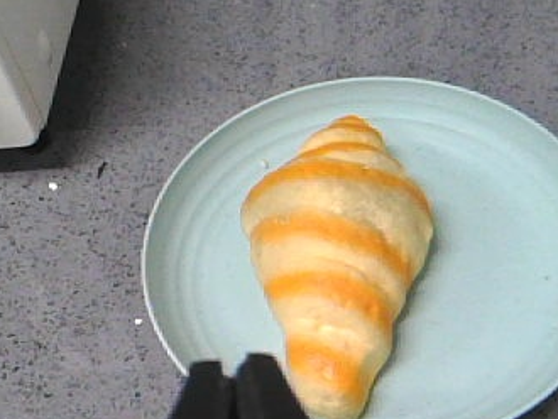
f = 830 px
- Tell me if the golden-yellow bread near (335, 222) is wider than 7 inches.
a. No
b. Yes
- a.
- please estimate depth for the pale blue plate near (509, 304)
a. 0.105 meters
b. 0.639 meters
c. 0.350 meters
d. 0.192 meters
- c.
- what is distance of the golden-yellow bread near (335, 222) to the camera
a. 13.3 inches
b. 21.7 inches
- a.
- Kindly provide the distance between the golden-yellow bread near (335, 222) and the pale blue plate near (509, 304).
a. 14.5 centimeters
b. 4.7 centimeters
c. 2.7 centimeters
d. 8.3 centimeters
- d.
